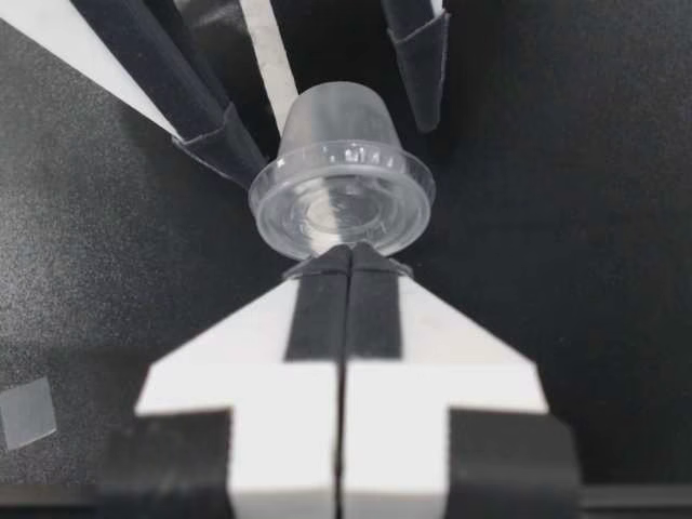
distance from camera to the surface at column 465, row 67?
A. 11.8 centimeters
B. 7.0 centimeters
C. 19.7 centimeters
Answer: C.
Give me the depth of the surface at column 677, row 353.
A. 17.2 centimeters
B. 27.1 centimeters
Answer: A.
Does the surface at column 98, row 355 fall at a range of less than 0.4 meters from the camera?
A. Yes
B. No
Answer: A.
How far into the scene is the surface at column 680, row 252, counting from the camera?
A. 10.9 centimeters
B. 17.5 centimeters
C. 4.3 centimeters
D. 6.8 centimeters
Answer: B.
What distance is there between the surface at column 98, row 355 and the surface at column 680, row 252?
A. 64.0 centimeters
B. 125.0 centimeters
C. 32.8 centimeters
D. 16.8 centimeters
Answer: D.
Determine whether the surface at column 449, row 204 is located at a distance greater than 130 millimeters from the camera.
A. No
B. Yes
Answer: B.
